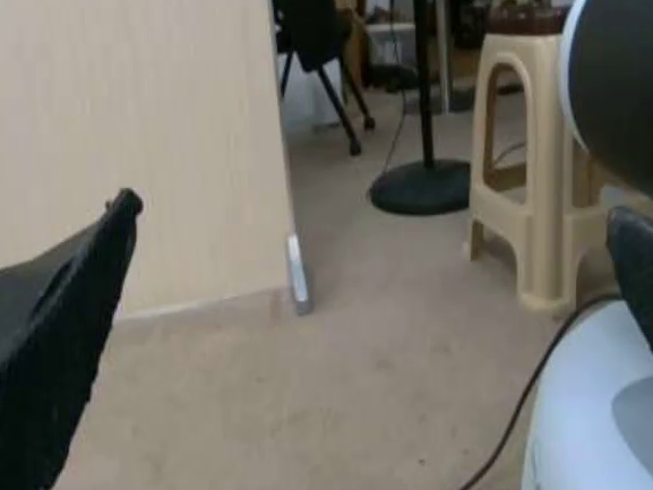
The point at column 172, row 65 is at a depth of 48in.
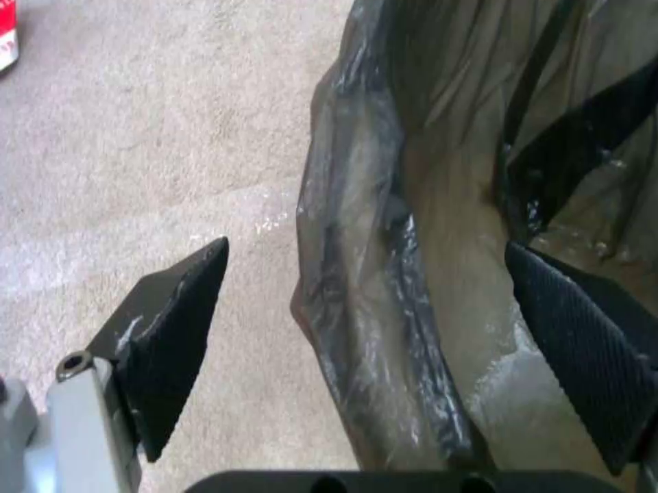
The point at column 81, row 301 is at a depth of 12in.
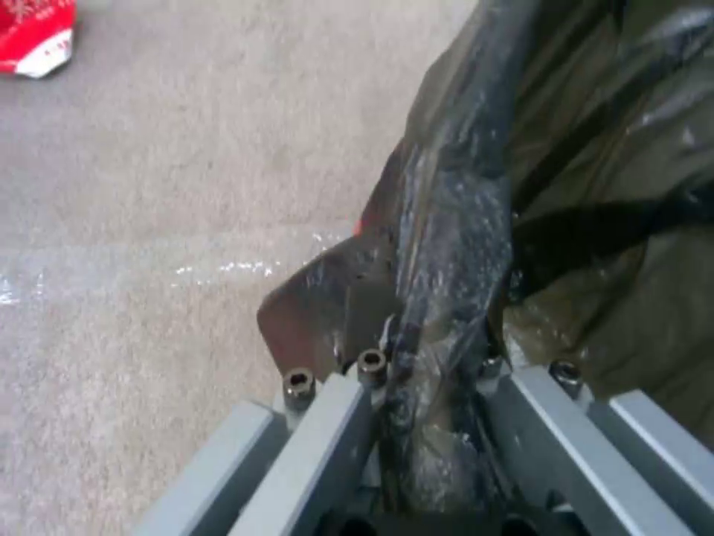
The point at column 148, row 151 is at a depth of 16in.
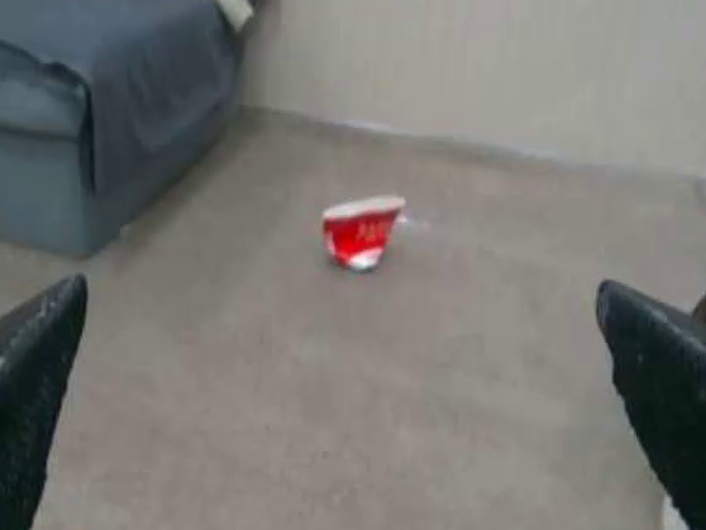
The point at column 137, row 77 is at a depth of 38in.
